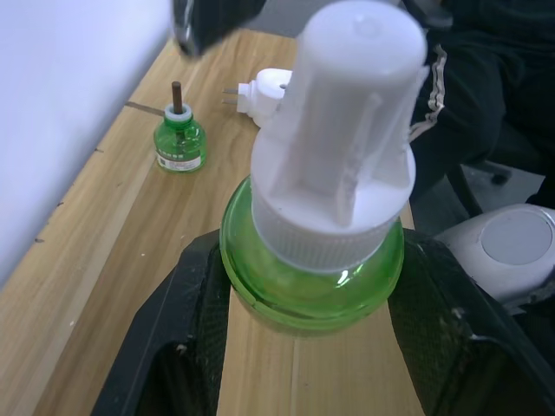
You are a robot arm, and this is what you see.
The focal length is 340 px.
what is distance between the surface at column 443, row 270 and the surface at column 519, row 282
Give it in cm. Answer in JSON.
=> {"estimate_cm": 30.1}
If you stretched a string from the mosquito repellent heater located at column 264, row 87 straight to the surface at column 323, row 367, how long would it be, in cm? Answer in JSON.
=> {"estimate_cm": 24.9}
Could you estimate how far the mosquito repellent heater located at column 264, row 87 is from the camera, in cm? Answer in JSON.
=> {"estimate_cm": 32.8}
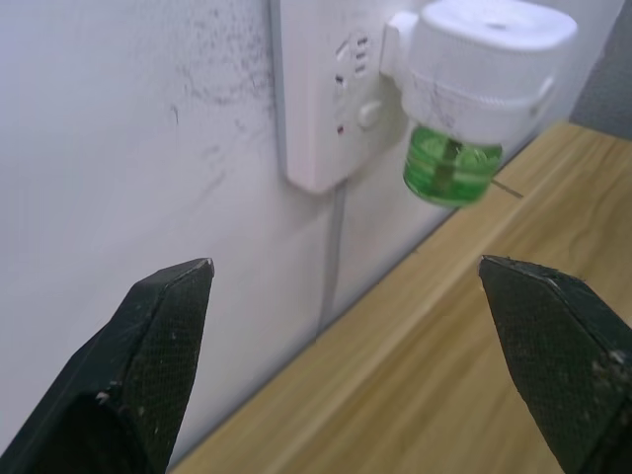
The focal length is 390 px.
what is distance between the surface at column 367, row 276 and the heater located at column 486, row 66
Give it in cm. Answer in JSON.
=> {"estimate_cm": 26.6}
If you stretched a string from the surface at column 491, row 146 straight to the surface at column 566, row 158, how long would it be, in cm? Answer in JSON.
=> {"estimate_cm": 45.2}
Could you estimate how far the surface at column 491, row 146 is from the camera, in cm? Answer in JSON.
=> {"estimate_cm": 17.2}
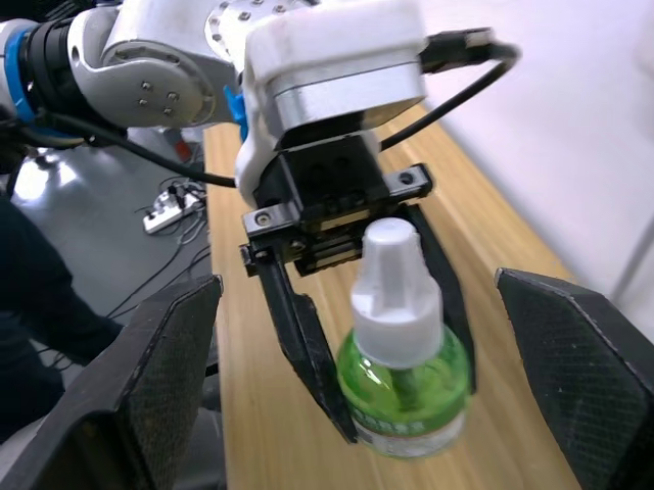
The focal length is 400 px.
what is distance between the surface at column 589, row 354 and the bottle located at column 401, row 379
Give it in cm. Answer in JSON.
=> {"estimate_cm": 5.7}
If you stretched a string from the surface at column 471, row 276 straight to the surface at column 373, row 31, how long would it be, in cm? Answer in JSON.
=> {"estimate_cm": 26.4}
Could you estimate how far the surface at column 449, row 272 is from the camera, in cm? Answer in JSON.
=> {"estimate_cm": 16.4}
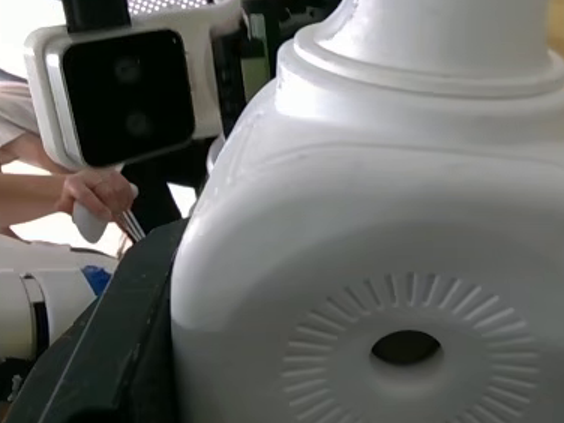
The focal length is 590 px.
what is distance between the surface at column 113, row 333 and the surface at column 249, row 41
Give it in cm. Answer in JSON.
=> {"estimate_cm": 13.2}
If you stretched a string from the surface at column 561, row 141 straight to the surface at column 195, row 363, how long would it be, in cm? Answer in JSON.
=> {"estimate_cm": 4.8}
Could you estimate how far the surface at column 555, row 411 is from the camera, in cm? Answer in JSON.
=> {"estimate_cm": 6.9}
